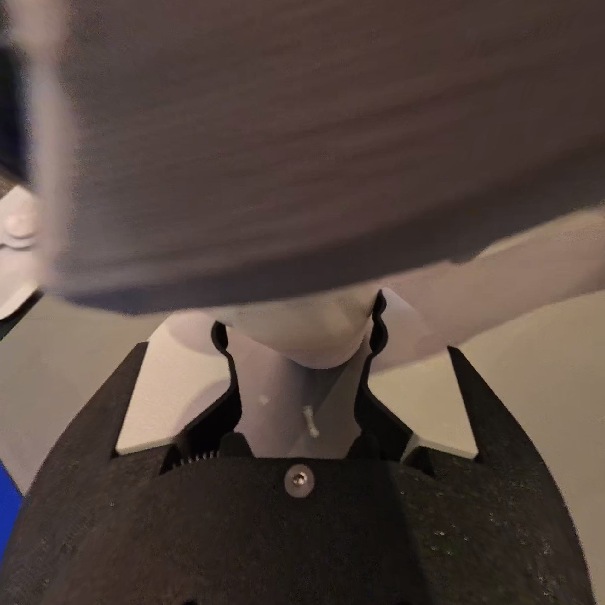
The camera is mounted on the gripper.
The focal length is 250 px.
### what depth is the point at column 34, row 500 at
49 mm from the camera.

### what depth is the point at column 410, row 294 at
217 mm from the camera.

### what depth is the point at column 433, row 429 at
63 mm from the camera.

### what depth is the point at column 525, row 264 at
212 mm from the camera.

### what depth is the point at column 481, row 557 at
41 mm from the camera.

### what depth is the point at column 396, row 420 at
65 mm from the camera.

